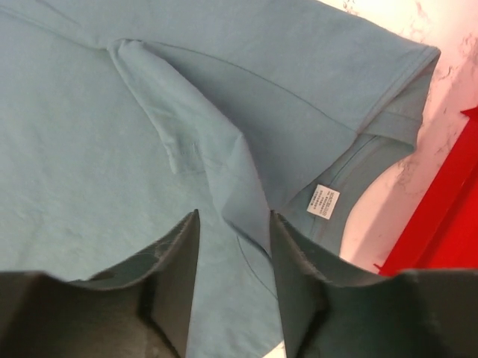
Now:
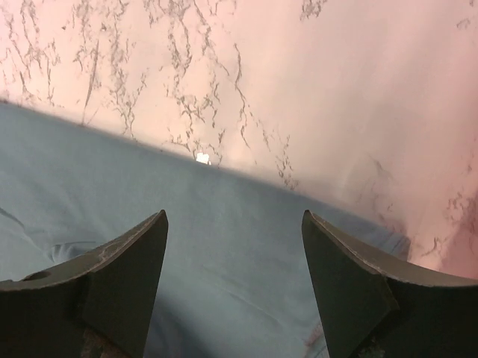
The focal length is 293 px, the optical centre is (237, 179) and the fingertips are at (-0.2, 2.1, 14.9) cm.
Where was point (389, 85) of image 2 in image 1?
out of view
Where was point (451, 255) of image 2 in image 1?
[459, 79]
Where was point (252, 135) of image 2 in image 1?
out of view
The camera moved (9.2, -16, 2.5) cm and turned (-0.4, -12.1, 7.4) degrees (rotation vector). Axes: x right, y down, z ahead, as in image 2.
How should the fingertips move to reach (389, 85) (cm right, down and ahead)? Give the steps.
Match in image 1: out of view, so can't triangulate
Depth by eye ≈ 17.6 cm
Right of the camera = (x − centre x) × depth / focal length = (389 − 237) × 17.6 / 293 = 9.1 cm
Down from the camera = (y − centre y) × depth / focal length = (85 − 179) × 17.6 / 293 = -5.6 cm
From the fingertips = (right, down, depth) − fingertips = (9.1, -5.6, 17.6) − (-0.2, 2.1, 14.9) = (9.3, -7.7, 2.7) cm
If I closed now, would that point be between the fingertips? no
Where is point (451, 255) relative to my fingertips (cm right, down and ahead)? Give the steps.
Match in image 1: (459, 79)
Lens distortion: small
Corrected for the turn = (459, 79) rotated by (0.4, 12.1, -7.4) degrees = (558, 17)
Parallax in y = 17 − 255 = -238 px
Pixels from centre = 17 − 179 = -162 px
Depth = (focal length × move down − pixels from centre × move ahead) / parallax = (293 × (-16) − (-162) × 2.5) / (-238) = (-4688 − (-405)) / (-238) = -4283 / (-238) = 18.0 cm
Right of the camera ≈ 13.3 cm
Down from the camera ≈ 4.7 cm
From the fingertips = (right, down, depth) − fingertips = (13.3, 4.7, 18.0) − (-0.2, 2.1, 14.9) = (13.5, 2.6, 3.1) cm
If I closed now, would that point be between the fingertips? no
